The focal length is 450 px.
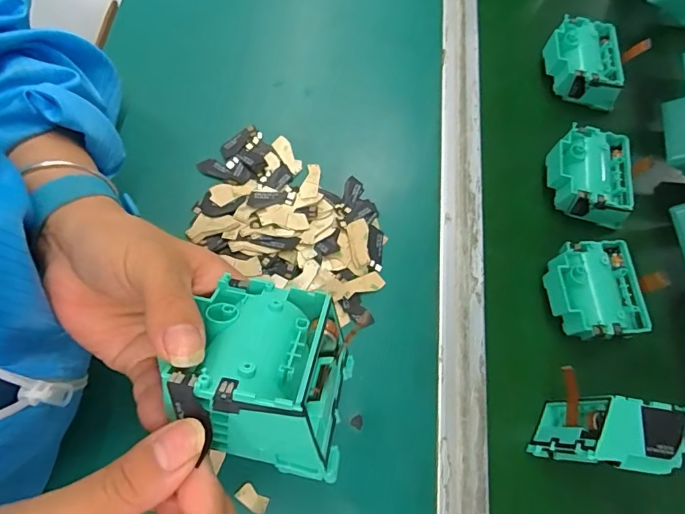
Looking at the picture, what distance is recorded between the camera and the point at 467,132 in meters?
0.416

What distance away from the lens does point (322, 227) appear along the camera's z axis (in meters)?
0.349

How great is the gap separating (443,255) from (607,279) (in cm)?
12.8

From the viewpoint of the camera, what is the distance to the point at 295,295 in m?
0.221

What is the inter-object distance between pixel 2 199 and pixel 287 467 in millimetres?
169

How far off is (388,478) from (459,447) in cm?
5.6

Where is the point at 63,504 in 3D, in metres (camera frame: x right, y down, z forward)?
(-0.087, 0.077, 0.141)

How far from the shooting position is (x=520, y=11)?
523 mm

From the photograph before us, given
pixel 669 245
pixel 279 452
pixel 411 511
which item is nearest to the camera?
pixel 279 452

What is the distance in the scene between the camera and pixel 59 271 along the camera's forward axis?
216 millimetres

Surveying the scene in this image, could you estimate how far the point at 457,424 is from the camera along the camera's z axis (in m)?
0.327

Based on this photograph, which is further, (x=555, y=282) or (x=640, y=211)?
(x=640, y=211)

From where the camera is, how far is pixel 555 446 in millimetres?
308

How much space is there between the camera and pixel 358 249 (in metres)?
0.351

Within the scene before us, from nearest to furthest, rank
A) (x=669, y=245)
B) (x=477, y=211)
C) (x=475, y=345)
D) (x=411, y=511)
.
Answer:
(x=411, y=511) < (x=475, y=345) < (x=477, y=211) < (x=669, y=245)

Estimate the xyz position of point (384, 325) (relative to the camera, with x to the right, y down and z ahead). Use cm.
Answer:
(3.2, 5.2, 34.2)

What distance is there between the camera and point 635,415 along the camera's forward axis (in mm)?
281

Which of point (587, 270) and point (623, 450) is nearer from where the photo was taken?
point (623, 450)

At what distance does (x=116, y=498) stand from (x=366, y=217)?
10.31 inches

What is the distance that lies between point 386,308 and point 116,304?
7.60 inches

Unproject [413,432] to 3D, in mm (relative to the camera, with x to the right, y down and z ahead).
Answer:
(49, 123, 316)

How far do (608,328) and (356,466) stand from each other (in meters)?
0.211

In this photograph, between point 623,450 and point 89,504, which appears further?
point 623,450
